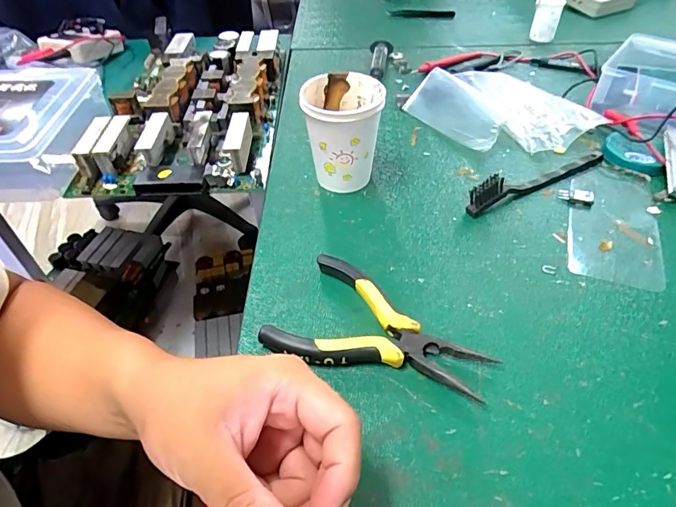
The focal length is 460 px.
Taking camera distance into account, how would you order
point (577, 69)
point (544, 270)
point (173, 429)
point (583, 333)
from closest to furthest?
point (173, 429)
point (583, 333)
point (544, 270)
point (577, 69)

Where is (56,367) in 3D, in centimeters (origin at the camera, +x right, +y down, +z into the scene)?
(-17.9, 7.3, 29.0)

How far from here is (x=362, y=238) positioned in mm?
397

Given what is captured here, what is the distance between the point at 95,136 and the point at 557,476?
48.6 centimetres

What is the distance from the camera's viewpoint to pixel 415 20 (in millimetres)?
744

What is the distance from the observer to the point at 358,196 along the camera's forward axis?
1.422 feet

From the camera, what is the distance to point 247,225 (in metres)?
1.442

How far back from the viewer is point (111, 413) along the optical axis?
265mm

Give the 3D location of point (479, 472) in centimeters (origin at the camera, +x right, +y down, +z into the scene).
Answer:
(8.0, 12.4, 25.8)

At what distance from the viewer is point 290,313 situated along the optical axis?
345 mm

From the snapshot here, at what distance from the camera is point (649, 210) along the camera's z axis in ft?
1.336

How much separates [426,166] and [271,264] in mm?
197

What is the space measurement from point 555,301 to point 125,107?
487mm

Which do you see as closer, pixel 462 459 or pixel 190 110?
pixel 462 459

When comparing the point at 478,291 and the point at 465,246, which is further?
the point at 465,246

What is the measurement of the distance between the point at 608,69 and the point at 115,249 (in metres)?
0.959

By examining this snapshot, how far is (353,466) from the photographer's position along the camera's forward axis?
200mm

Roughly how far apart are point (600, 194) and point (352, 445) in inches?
13.99

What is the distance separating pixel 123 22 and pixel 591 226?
0.763 meters

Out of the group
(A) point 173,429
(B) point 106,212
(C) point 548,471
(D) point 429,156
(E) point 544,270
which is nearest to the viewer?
(A) point 173,429

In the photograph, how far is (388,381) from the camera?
0.299 m

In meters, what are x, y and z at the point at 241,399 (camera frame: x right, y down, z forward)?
(-0.047, 0.071, 0.219)

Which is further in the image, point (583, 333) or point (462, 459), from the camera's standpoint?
point (583, 333)
